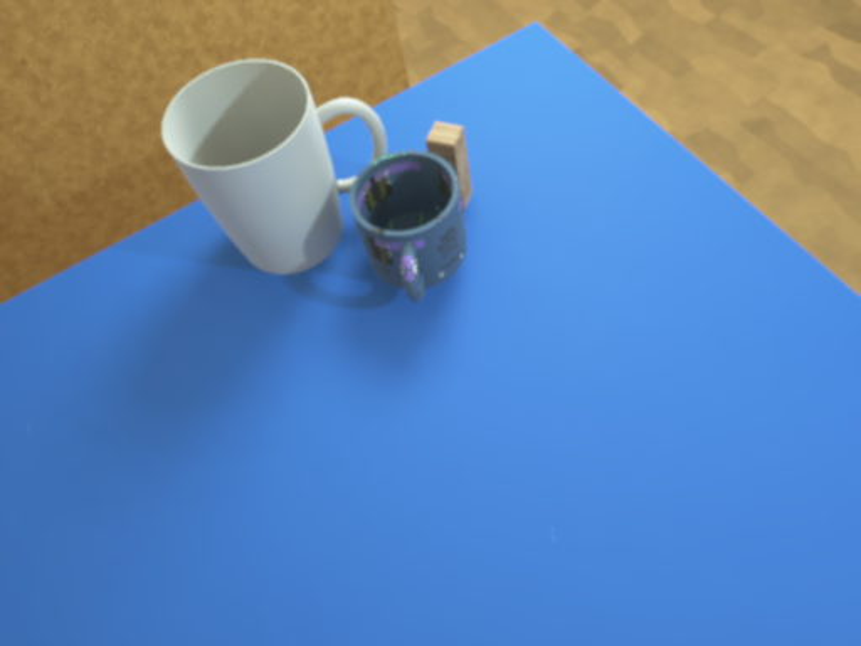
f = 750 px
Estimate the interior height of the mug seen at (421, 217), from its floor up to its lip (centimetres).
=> 6 cm
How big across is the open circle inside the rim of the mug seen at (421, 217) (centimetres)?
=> 7 cm
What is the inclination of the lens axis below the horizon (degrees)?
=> 58°
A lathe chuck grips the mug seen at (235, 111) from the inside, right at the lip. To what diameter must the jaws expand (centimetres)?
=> 9 cm
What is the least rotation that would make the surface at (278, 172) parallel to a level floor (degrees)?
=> 89°
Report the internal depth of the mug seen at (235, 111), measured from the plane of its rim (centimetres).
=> 12 cm
